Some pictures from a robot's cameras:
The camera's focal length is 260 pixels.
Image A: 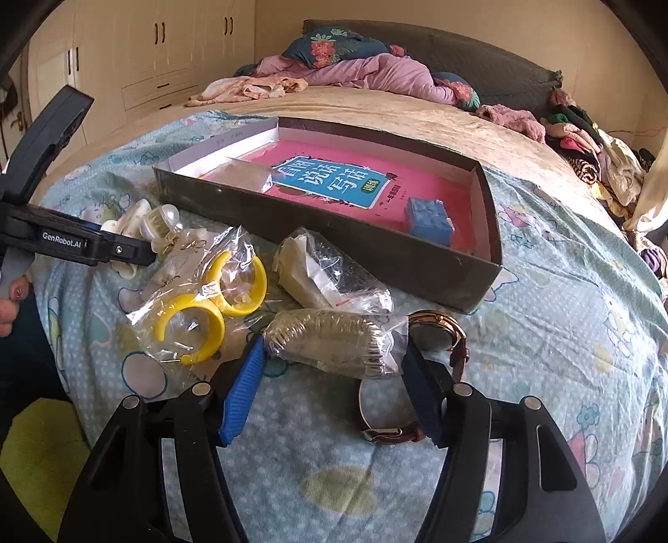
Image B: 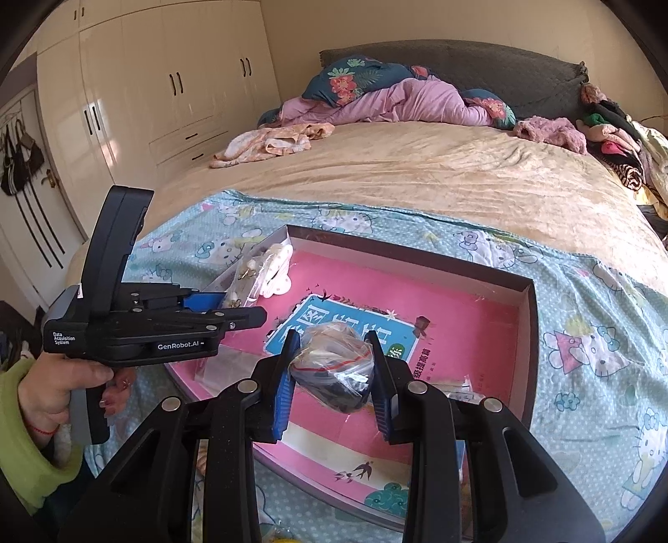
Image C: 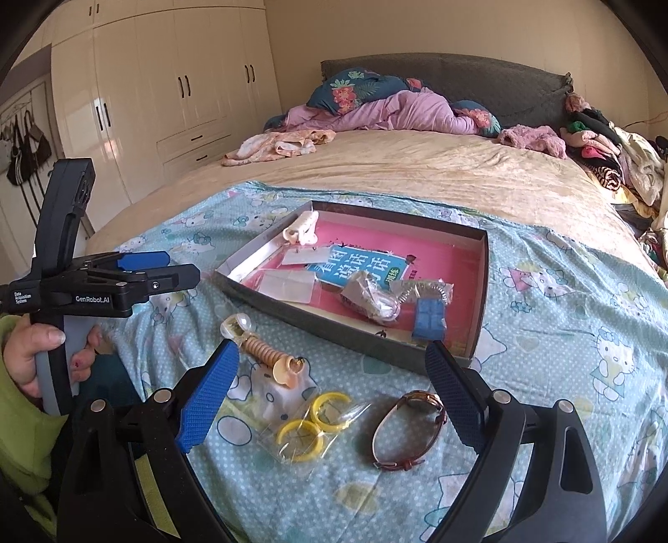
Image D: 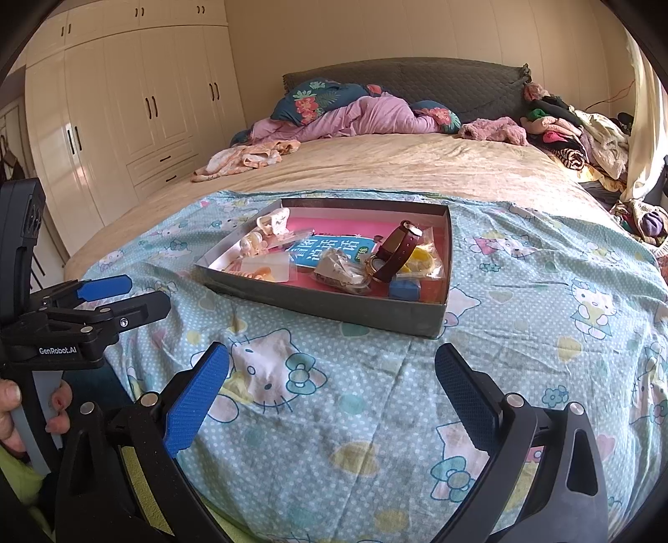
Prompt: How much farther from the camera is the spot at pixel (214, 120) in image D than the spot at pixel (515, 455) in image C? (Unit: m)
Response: 2.123m

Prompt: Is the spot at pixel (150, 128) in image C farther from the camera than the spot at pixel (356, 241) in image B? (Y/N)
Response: Y

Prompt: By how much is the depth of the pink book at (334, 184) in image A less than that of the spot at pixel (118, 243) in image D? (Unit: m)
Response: 0.347m

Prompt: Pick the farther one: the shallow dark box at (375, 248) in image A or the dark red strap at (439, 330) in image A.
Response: the shallow dark box

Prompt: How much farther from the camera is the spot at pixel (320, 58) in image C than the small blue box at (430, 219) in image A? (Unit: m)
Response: 1.741m

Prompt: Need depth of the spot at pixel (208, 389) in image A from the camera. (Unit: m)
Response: approx. 0.073m

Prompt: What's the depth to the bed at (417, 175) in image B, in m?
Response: approx. 0.503m

